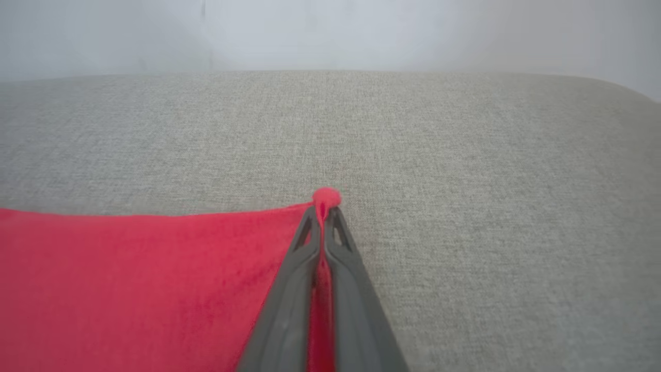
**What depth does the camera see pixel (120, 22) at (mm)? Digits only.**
304

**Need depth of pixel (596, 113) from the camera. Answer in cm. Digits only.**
18.2

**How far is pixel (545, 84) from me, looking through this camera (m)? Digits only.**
0.207

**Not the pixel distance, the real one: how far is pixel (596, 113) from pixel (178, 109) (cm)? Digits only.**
30.9

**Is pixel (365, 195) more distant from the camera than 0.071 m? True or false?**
true

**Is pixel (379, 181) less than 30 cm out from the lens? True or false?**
true

